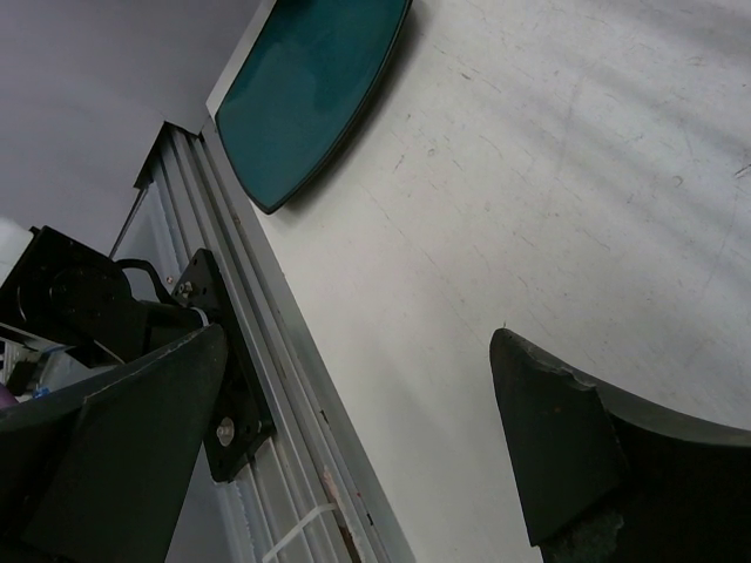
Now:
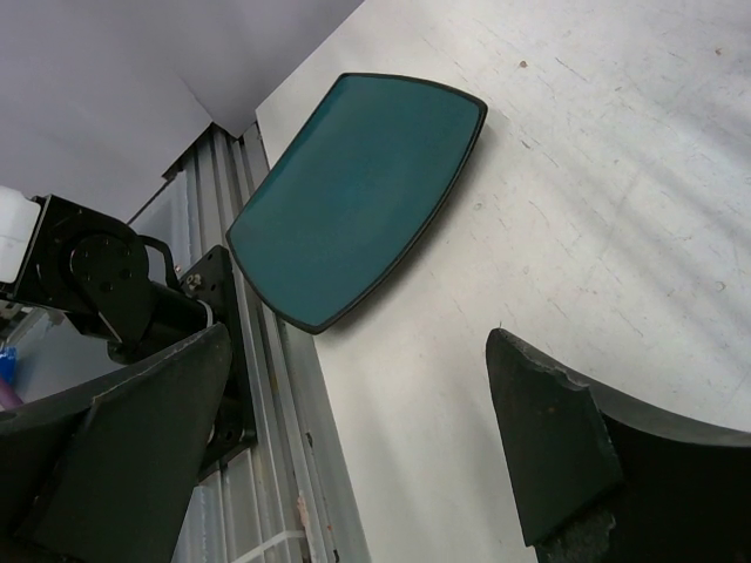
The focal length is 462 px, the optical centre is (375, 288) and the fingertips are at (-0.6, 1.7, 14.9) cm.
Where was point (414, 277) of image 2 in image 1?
[384, 237]
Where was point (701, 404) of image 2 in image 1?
[674, 305]
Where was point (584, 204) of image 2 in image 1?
[533, 125]
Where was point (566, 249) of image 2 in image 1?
[522, 177]
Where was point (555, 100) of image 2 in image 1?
[486, 21]
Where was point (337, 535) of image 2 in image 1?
[366, 500]
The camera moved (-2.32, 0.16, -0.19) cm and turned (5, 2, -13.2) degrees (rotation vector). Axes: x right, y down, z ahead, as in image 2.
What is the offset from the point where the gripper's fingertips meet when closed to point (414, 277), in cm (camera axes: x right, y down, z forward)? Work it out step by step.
Same point in image 1: (384, 237)
Lens distortion: small
Corrected for the turn = (384, 237) rotated by (-5, -2, 13.2) degrees = (375, 279)
Parallax in x = 375 - 414 = -39 px
Pixels from centre = 375 - 375 = 0 px
Depth = (focal length * move right - pixels from centre * move ahead) / parallax = (462 * (-2.32) - 0 * (-0.19)) / (-39) = (-1071.84 - 0) / (-39) = -1071.84 / (-39) = 27.5 cm
Right of the camera = (x - centre x) * depth / focal length = (414 - 375) * 27.5 / 462 = 2.3 cm
Down from the camera = (y - centre y) * depth / focal length = (277 - 288) * 27.5 / 462 = -0.7 cm
Offset = (right, down, depth) - fingertips = (2.3, -0.7, 27.5) - (-0.6, 1.7, 14.9) = (2.9, -2.4, 12.6) cm
Between the fingers? no
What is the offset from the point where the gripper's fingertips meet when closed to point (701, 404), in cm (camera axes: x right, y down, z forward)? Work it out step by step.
Same point in image 1: (674, 305)
Lens distortion: small
Corrected for the turn = (674, 305) rotated by (-5, -2, 13.2) degrees = (639, 410)
Parallax in x = 639 - 701 = -62 px
Pixels from centre = 639 - 375 = 264 px
Depth = (focal length * move right - pixels from centre * move ahead) / parallax = (462 * (-2.32) - 264 * (-0.19)) / (-62) = (-1071.84 - (-50.16)) / (-62) = -1021.68 / (-62) = 16.5 cm
Right of the camera ≈ 11.8 cm
Down from the camera ≈ 4.2 cm
Offset = (right, down, depth) - fingertips = (11.8, 4.2, 16.5) - (-0.6, 1.7, 14.9) = (12.4, 2.5, 1.6) cm
Between the fingers? no
